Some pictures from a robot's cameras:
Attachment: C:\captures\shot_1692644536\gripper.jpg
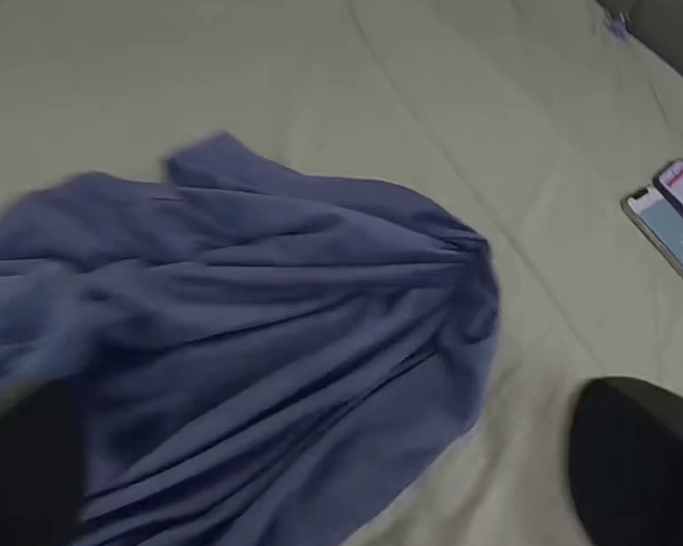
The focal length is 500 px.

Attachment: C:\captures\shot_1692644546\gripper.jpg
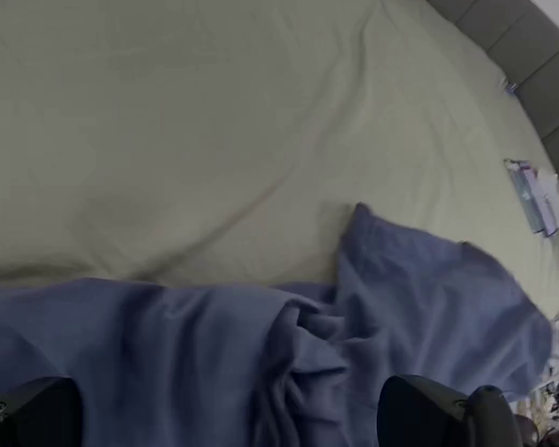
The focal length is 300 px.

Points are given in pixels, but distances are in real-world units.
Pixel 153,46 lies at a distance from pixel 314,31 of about 31 cm.
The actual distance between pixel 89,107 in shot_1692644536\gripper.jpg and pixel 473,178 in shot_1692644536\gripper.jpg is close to 41 cm.
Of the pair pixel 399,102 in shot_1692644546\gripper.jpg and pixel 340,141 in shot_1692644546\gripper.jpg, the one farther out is pixel 399,102 in shot_1692644546\gripper.jpg.
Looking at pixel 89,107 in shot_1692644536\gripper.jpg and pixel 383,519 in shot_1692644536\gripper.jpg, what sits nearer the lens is pixel 383,519 in shot_1692644536\gripper.jpg.
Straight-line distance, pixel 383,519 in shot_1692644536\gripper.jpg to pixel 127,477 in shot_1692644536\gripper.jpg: 15 cm.
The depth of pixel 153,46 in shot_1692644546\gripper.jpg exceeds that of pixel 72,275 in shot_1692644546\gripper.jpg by 12 cm.
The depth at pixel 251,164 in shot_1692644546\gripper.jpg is 24 cm.
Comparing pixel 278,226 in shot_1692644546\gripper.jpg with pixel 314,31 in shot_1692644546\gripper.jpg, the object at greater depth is pixel 314,31 in shot_1692644546\gripper.jpg.
